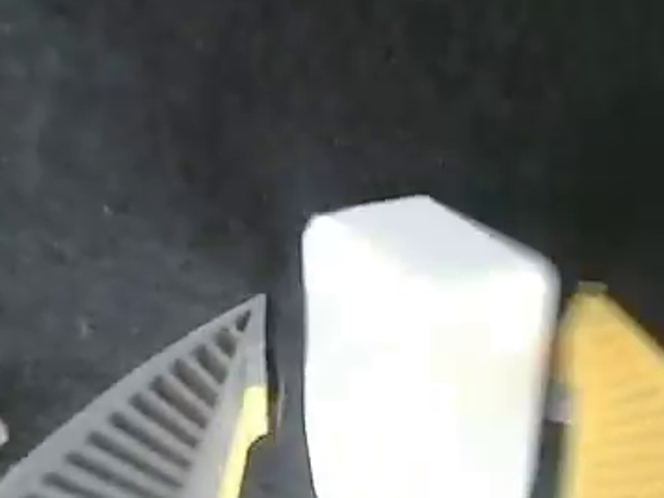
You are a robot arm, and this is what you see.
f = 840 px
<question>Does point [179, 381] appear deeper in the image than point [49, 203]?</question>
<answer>No.</answer>
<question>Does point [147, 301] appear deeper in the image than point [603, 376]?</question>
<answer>Yes.</answer>
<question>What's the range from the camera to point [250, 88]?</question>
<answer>11.9 cm.</answer>
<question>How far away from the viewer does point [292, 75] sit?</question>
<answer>11.8 cm.</answer>
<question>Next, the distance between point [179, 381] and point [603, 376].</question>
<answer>5.3 cm.</answer>
